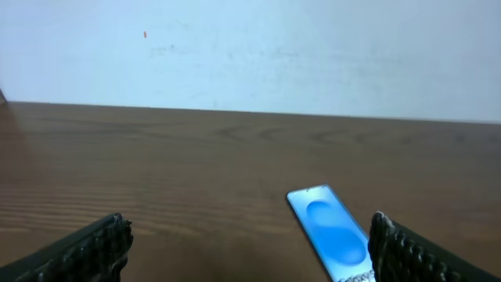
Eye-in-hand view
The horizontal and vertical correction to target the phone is 4 inches right and 7 inches down.
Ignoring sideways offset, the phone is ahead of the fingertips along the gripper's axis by 7 inches.
